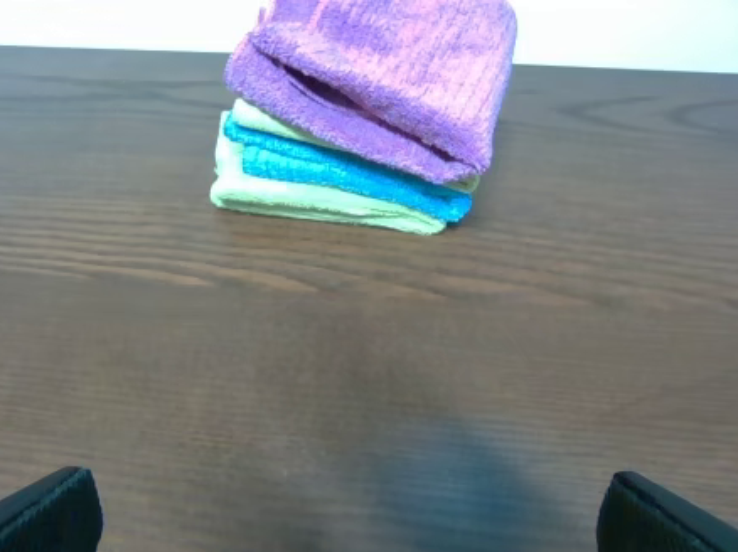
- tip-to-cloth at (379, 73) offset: 0.020 m right, 0.054 m up and 0.265 m forward.
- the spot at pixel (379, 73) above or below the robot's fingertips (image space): Above.
